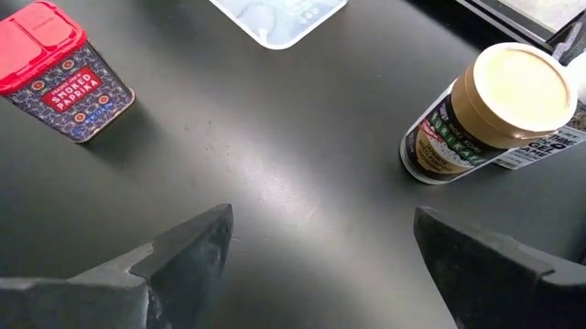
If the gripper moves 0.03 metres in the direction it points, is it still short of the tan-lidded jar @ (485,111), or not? yes
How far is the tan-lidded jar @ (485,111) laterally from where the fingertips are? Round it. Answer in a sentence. To be in line with the tan-lidded jar @ (485,111), the fingertips should slide 0.09 metres right.
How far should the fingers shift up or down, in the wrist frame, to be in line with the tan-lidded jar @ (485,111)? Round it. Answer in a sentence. The vertical component of the tan-lidded jar @ (485,111)'s offset from the gripper axis, in the wrist image, is 0.03 metres up.
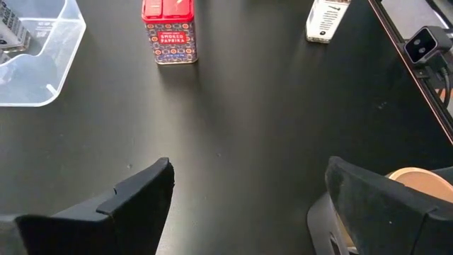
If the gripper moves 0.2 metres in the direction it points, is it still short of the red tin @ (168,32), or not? yes
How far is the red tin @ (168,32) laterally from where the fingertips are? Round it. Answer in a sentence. To be in line with the red tin @ (168,32), the fingertips should slide 0.09 metres left.
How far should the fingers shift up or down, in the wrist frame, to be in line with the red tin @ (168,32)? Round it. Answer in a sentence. The vertical component of the red tin @ (168,32)'s offset from the gripper axis, in the wrist image, is 0.07 metres up.
